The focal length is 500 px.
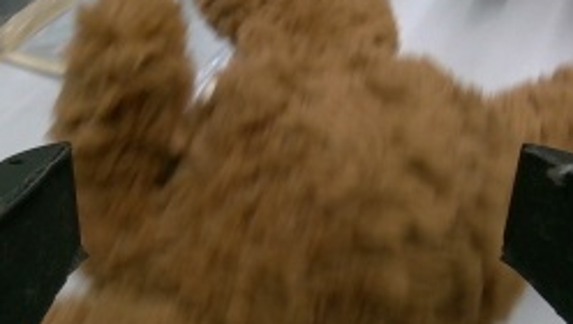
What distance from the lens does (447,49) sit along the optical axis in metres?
0.34

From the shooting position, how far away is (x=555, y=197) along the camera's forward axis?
0.09m

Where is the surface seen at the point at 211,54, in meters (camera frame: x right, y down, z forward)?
(-0.058, -0.082, 0.376)

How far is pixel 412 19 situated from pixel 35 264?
0.34 meters

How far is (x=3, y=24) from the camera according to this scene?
395 millimetres

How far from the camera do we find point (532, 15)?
0.35 m

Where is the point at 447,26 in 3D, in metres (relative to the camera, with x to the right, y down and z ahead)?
(0.112, -0.096, 0.358)

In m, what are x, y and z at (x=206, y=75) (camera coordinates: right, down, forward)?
(-0.058, -0.063, 0.359)

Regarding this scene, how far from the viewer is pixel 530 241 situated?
0.10 meters

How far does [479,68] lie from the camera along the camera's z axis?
1.067 ft

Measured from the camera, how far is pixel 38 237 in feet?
0.26

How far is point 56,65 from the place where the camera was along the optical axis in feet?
1.29

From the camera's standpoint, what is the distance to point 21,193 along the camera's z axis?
0.238 feet
